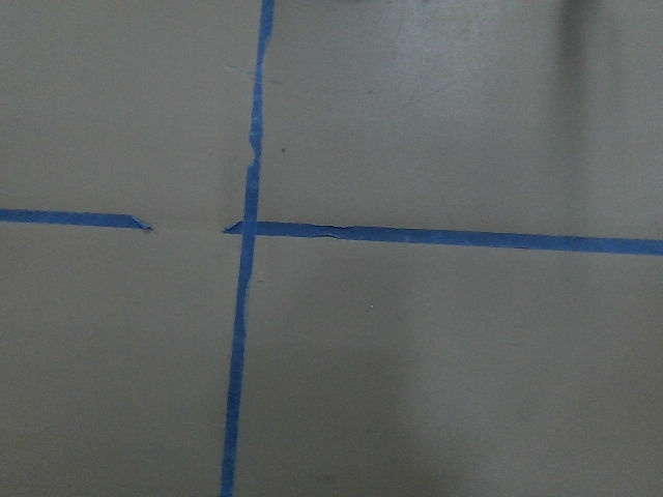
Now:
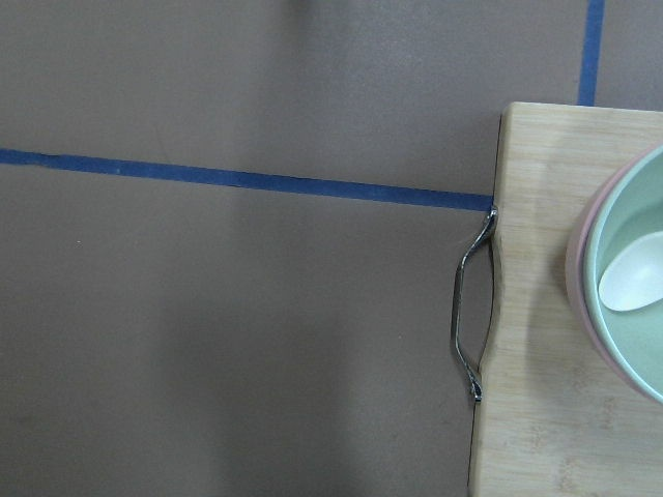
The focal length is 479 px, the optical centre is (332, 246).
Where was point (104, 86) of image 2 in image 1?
[389, 162]
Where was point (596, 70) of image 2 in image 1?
out of view
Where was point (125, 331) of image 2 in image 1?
[423, 390]
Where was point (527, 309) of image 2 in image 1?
out of view
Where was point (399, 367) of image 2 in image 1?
out of view
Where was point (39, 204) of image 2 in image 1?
[333, 273]
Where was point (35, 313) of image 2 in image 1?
[334, 374]
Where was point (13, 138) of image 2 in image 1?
[305, 213]
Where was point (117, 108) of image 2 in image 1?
[403, 181]
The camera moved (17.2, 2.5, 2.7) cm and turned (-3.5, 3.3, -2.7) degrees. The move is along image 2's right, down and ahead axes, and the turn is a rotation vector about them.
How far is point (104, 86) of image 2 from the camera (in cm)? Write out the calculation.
Match in image 1: (389, 162)
Lens distortion: small
Without the rotation = (389, 162) rotated by (3.5, -3.3, 2.7) degrees = (366, 134)
Shift in x = 366 - 104 = 262 px
Pixels from centre = 366 - 332 = 34 px
Depth = (focal length * move right - pixels from centre * move ahead) / shift = (479 * 17.2 - 34 * 2.7) / 262 = (8238.8 - 91.8) / 262 = 8147 / 262 = 31.1 cm
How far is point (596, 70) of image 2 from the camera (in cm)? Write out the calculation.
Match in image 1: out of view, so can't triangulate
Estimated depth ~ 29.4 cm
